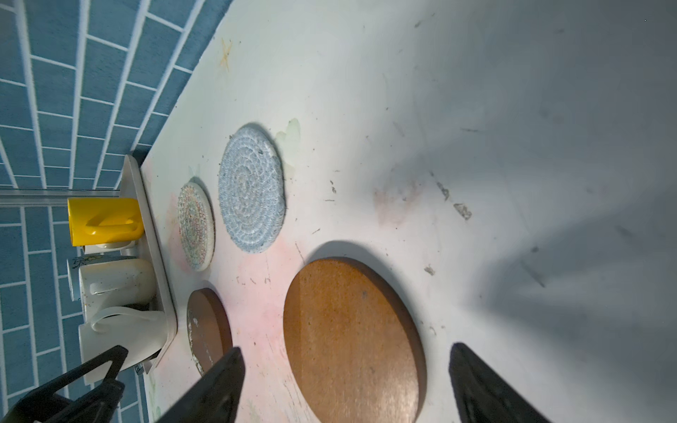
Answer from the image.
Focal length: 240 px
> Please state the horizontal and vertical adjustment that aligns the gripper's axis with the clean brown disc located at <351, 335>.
right: 0.2 inches, down: 1.5 inches
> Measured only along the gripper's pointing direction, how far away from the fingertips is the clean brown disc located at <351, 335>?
1.6 inches
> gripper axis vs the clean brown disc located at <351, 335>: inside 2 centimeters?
no
